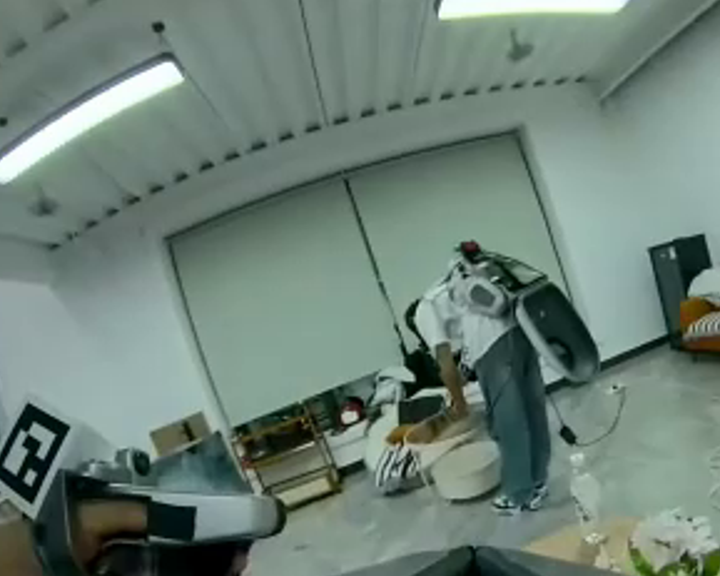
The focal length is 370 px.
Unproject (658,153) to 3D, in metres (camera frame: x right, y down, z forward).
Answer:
(2.618, -1.411, 2.769)

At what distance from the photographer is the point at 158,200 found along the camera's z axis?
348.0cm

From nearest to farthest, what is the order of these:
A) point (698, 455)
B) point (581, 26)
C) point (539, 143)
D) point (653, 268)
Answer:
point (698, 455) → point (581, 26) → point (653, 268) → point (539, 143)

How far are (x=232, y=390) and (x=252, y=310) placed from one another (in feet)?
2.395

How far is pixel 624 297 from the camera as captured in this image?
304.3 centimetres

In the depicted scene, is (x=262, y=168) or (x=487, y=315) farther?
(x=262, y=168)

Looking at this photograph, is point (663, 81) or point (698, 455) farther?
point (663, 81)

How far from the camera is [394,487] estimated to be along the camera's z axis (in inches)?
91.78

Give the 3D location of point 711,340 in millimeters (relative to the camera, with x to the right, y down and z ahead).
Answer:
(2494, 270, 1936)

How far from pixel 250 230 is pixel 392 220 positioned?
1281 millimetres

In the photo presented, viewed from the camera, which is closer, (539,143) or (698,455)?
(698,455)

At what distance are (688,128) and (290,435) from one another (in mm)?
4339

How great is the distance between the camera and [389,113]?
3.418 m

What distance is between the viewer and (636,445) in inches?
60.37

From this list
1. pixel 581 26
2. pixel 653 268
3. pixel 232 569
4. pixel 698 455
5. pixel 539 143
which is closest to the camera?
pixel 232 569

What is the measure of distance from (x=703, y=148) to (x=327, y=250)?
11.038 ft

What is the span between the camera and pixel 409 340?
3397 mm

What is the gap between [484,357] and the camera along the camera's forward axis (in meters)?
1.479

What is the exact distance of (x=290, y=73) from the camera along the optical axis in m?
2.558

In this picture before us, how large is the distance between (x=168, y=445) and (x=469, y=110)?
3.971m

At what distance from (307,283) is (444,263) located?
1245 mm

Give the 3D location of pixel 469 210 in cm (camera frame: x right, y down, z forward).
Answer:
(99.3, -75.2, 348.9)

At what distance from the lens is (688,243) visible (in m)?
2.445
